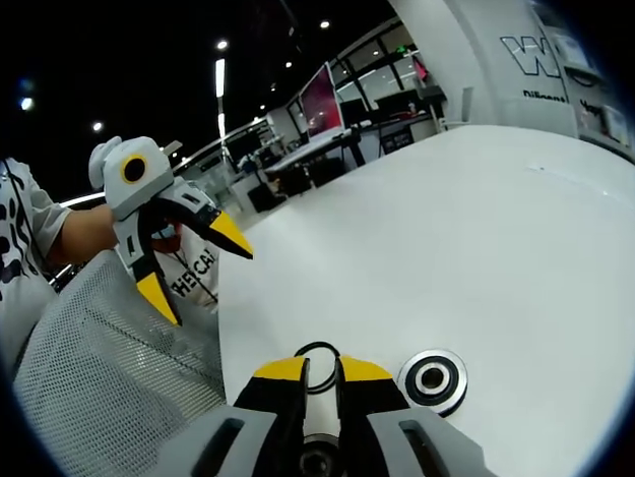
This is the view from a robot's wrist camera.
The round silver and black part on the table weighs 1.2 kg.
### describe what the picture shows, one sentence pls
A wrist or gripper camera looks over a white table with a thin black ring and a round silver and black part, while a second yellow-tipped gripper is held up on the left and an office is visible behind.

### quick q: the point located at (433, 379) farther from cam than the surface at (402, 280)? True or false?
false

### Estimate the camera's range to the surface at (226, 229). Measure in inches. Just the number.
6.8

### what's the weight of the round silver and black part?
1.2 kg

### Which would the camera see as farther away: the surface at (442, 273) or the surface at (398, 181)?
surface at (398, 181)

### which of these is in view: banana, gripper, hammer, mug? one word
Gripper

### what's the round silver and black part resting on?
It's resting on the white table.

